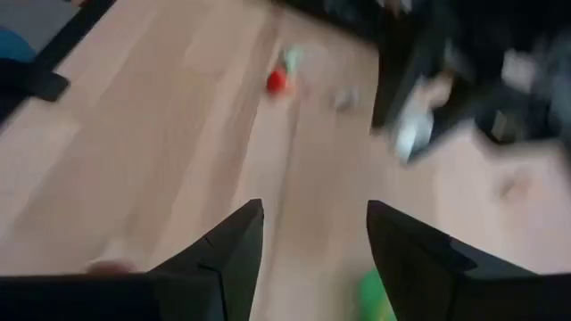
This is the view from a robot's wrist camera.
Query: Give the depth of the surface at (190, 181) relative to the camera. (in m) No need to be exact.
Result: I'd estimate 0.25 m.
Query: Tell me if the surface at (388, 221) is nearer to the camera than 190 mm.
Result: yes
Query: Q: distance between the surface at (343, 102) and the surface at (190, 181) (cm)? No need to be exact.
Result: About 21 cm apart.
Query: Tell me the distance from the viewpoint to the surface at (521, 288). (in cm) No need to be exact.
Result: Somewhere near 4 cm.
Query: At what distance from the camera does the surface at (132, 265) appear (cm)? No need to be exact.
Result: I'd estimate 21 cm.
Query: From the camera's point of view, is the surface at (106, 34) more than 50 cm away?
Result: no
